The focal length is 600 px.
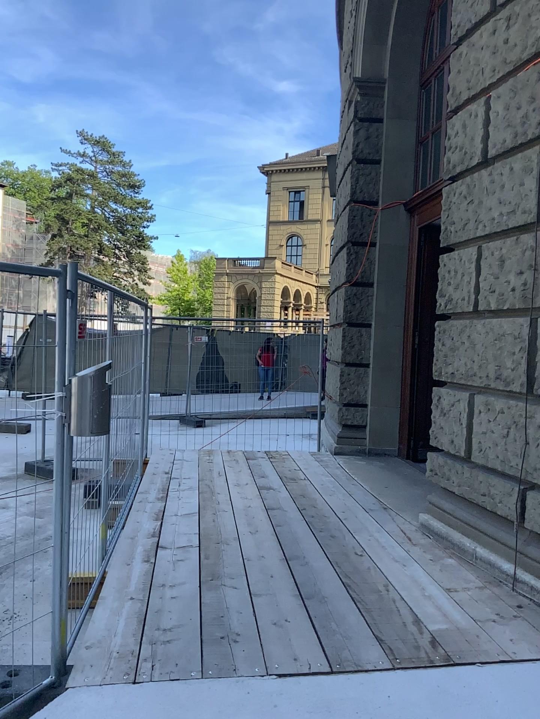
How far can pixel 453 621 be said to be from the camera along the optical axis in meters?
3.06

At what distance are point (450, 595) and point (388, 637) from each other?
64cm

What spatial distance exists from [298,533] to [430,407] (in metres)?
1.38

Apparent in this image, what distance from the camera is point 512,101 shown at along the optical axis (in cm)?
373

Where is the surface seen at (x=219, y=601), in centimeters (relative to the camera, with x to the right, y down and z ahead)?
(-27, 135, 324)

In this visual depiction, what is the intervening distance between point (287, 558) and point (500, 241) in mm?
2424

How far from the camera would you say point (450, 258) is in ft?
14.6

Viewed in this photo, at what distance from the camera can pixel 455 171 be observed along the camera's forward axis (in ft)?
14.6

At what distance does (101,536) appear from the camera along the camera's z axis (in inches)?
149

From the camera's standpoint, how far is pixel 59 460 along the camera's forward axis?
100.0 inches

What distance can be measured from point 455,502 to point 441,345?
3.77 feet

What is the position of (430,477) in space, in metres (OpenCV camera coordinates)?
(1.22, 0.95, 4.52)

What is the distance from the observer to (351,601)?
327 cm

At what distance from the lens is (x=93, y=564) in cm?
402

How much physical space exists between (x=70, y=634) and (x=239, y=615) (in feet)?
2.72

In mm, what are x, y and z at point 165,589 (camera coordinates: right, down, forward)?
(-580, 1342, 3367)

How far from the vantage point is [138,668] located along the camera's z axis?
260 centimetres

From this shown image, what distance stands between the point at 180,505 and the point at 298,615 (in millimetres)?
2068
